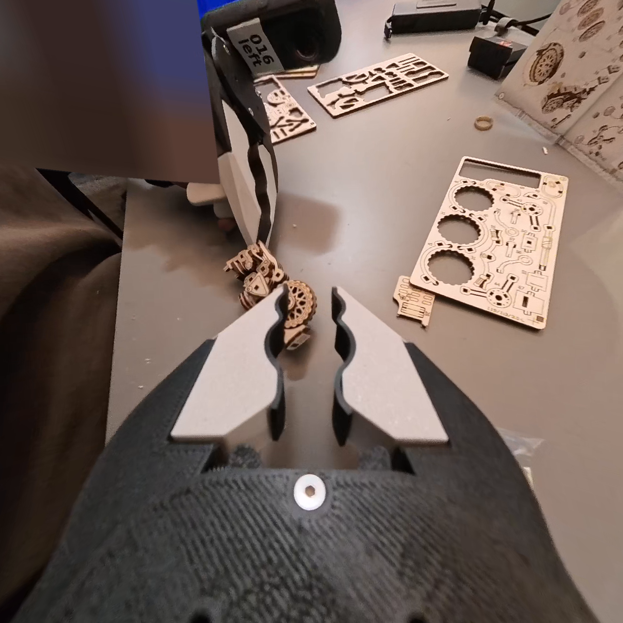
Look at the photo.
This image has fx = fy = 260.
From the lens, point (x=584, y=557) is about 12.3 centimeters away.
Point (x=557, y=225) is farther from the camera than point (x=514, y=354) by 4.0 centimeters.
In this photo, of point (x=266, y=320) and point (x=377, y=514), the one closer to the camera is point (x=377, y=514).
